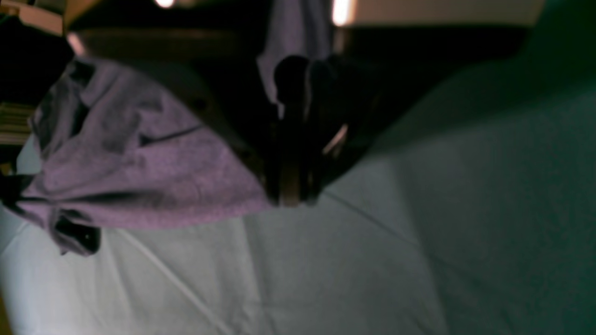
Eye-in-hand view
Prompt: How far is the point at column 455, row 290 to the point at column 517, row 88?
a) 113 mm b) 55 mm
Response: a)

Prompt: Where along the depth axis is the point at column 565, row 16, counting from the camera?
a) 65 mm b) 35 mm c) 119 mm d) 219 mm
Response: c)

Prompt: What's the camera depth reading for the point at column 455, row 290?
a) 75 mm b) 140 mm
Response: b)

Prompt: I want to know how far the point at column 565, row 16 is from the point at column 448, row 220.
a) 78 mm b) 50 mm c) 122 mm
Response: c)

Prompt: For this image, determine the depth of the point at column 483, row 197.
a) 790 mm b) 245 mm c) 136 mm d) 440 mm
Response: c)

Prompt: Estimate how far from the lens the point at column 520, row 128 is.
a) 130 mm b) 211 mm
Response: a)

